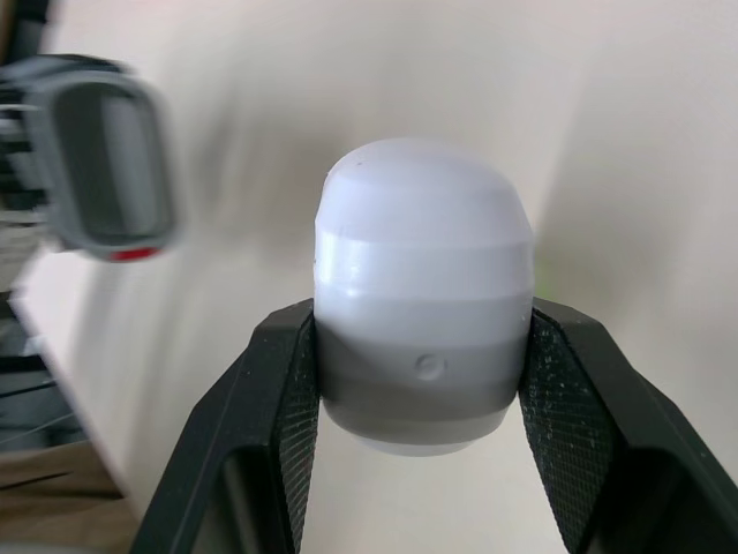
**Question:** distance camera the point at <329, 320>
**Answer:** 8.1 cm from the camera.

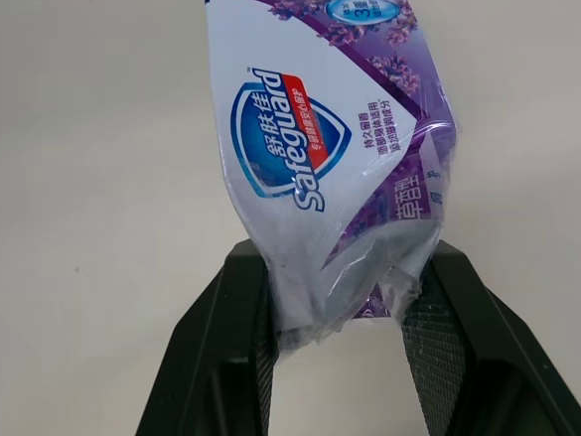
**Question:** distance camera the point at <409, 316>
**Answer:** 8.3 cm from the camera.

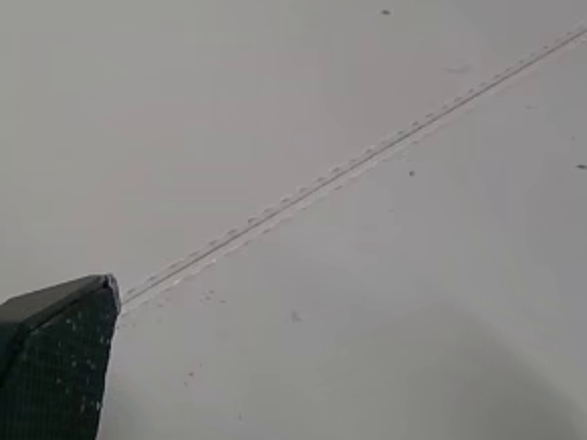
**Question:** distance camera the point at <444, 31>
**Answer:** 19.8 cm from the camera.

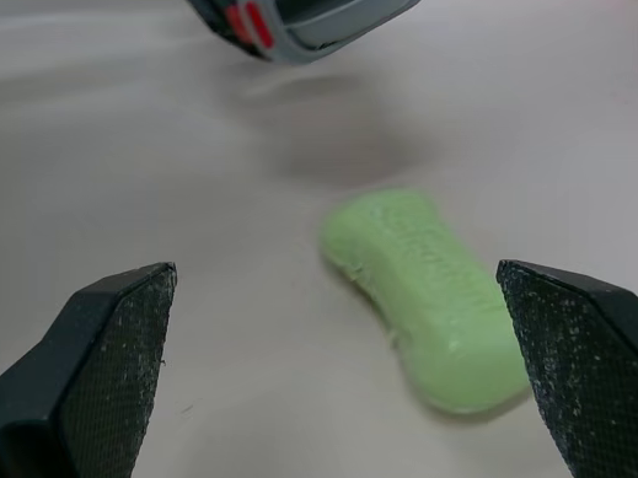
**Question:** distance camera the point at <429, 345>
**Answer:** 14.6 cm from the camera.

